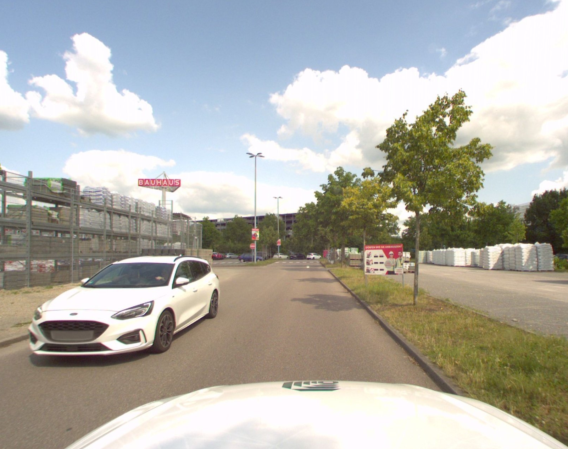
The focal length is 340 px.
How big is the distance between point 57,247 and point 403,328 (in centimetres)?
1455

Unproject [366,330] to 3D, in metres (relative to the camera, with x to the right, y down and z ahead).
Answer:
(1.61, 2.02, 6.40)

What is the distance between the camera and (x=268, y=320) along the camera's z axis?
7.59m

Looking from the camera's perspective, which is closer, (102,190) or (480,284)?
(480,284)

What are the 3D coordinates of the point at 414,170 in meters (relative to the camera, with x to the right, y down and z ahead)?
(2.96, -1.19, 7.66)

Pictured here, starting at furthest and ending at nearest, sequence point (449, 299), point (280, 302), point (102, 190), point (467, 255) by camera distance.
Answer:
point (467, 255), point (102, 190), point (280, 302), point (449, 299)

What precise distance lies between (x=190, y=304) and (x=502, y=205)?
76.6 m

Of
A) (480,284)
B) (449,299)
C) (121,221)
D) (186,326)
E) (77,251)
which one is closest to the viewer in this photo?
(186,326)

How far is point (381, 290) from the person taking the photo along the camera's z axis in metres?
10.6

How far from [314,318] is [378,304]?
2080mm

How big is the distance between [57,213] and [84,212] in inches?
64.9

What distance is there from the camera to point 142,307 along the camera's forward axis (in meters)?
5.32

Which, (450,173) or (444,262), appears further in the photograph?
(444,262)

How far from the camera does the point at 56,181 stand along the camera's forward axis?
15899mm

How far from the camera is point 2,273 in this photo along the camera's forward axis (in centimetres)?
1235

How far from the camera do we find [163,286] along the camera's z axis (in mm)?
5964

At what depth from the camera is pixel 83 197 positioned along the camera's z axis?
19.0 metres

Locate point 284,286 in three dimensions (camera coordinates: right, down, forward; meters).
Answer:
(0.10, 2.75, 15.04)

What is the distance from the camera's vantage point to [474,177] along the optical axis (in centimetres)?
797

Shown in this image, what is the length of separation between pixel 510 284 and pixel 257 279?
12.9m

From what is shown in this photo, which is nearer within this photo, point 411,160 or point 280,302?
point 411,160

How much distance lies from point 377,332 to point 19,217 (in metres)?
14.7

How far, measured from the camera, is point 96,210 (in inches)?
682
